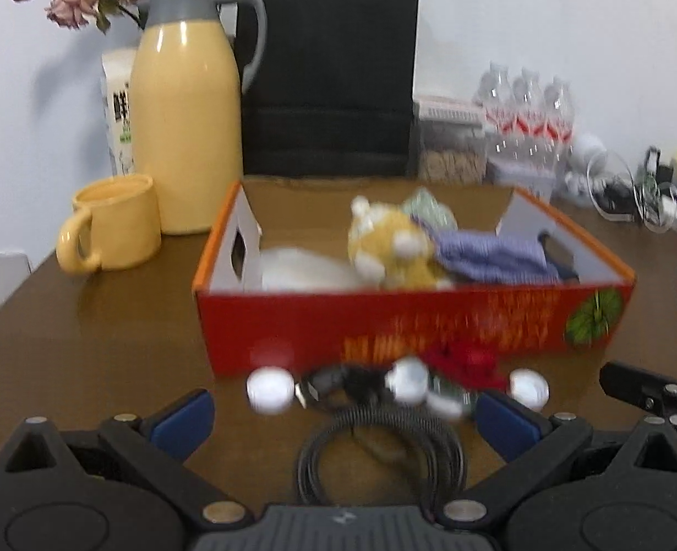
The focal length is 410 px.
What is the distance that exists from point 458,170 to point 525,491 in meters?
0.566

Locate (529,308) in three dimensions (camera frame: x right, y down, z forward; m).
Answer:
(0.131, 0.022, 0.260)

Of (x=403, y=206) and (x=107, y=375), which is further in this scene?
(x=403, y=206)

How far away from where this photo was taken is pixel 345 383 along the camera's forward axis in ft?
0.835

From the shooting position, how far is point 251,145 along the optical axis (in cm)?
57.1

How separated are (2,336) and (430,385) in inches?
14.70

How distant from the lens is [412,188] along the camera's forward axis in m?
0.445

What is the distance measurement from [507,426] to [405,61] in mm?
525

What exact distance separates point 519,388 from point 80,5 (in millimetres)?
613

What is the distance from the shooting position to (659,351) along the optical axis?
29.7 cm

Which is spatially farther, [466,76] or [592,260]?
[466,76]

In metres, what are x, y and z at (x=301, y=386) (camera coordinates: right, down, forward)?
(-0.023, 0.068, 0.247)

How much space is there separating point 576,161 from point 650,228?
0.629 ft

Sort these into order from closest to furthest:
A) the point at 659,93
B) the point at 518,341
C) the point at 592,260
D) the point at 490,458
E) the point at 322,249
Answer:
the point at 490,458 < the point at 518,341 < the point at 592,260 < the point at 322,249 < the point at 659,93

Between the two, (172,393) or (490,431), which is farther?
(172,393)

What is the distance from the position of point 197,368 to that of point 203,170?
256 mm

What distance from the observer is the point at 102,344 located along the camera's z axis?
29.1cm

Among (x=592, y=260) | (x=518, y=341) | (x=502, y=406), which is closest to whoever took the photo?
(x=502, y=406)

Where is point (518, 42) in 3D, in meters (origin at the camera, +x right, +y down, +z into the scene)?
(0.312, -0.413, 0.588)

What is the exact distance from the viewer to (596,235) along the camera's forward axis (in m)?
0.536

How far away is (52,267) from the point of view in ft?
1.295

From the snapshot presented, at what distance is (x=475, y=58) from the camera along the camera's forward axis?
1.994 feet

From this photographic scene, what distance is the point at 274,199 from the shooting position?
437 millimetres
